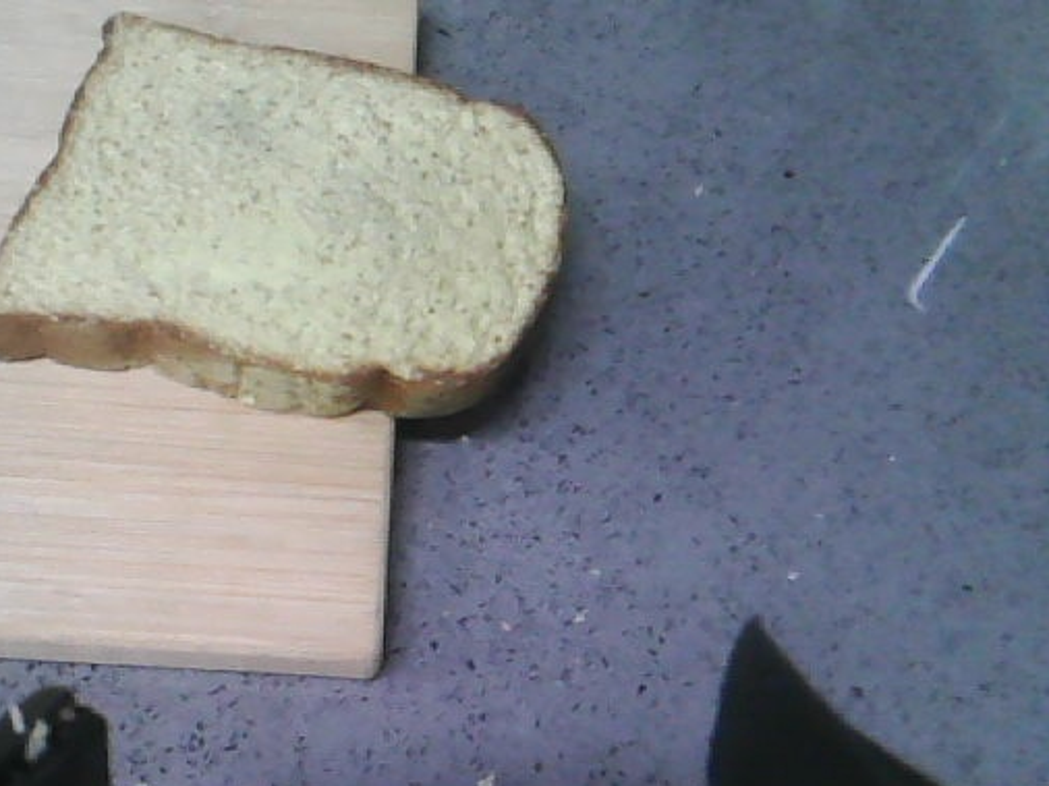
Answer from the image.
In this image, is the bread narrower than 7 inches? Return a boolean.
True

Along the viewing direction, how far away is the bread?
Measured from the camera, the bread is 10.8 inches away.

